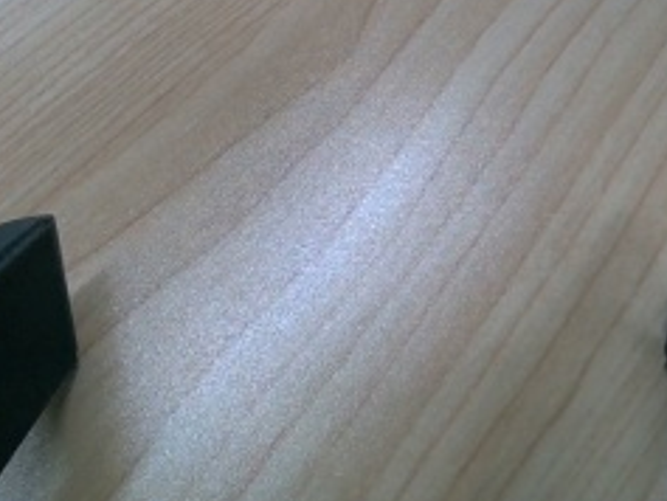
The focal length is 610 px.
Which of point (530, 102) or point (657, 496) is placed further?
point (530, 102)

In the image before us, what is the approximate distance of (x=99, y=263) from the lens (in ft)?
0.363

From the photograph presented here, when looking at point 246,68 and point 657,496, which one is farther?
point 246,68

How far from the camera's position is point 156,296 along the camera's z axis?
0.108 meters

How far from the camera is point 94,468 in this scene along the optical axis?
98 millimetres

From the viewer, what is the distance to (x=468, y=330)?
0.346 feet

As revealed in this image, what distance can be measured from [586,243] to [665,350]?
2.2cm

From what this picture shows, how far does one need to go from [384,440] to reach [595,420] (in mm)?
35

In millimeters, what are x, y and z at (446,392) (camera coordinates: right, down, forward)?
(19, 24, 102)

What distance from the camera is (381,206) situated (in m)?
0.114

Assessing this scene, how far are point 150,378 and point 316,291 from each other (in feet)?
0.104

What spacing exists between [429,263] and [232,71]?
0.057 metres

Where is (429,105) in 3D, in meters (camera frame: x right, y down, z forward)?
(0.019, -0.029, 0.121)

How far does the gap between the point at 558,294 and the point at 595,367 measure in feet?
0.045

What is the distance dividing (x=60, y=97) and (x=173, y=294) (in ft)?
0.164

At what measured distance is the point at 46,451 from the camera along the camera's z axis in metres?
0.099

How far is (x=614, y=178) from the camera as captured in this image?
0.380ft

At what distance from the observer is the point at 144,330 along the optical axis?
0.106 m

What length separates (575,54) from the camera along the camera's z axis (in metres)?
0.127

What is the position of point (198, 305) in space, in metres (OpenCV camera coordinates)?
(-0.024, 0.010, 0.107)

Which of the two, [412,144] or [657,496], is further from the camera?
[412,144]
